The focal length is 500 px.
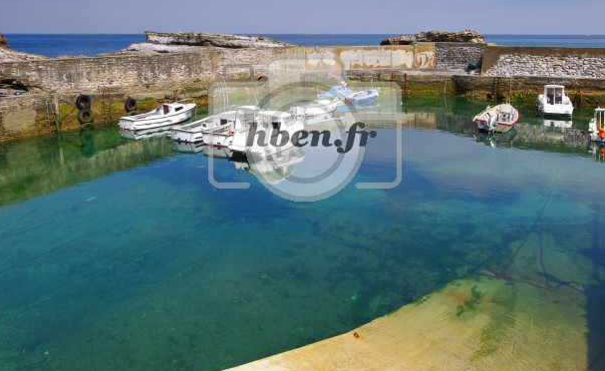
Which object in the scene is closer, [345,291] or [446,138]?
[345,291]

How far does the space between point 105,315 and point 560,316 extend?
6193mm

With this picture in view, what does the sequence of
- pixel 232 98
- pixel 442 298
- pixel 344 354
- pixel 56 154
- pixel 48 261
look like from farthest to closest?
1. pixel 232 98
2. pixel 56 154
3. pixel 48 261
4. pixel 442 298
5. pixel 344 354

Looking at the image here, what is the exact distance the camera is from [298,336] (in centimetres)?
678

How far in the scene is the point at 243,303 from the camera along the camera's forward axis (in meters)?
7.67

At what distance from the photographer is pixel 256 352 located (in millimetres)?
6484

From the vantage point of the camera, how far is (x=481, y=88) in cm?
2649

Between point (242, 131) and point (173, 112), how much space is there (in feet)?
18.0

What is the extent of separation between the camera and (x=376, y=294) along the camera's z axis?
7.78 meters

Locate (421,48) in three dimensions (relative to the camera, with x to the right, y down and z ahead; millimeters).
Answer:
(7424, -8629, 30524)

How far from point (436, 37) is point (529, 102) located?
12.8 metres

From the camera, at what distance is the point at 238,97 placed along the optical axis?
24941 millimetres

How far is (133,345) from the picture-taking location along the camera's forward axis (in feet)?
22.1

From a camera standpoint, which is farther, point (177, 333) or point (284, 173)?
point (284, 173)

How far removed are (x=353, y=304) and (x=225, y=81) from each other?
2019cm

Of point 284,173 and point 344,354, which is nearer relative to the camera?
point 344,354

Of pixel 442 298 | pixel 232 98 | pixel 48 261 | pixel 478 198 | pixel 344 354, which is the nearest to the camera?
pixel 344 354

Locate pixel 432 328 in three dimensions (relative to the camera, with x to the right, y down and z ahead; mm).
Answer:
(1509, 1636, 6058)

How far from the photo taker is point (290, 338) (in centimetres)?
674

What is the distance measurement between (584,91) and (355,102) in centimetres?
1140

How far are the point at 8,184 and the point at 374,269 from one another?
10.8 m

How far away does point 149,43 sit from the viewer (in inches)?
1246

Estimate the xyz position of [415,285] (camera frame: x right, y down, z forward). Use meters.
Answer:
(1.75, 1.52, 7.99)
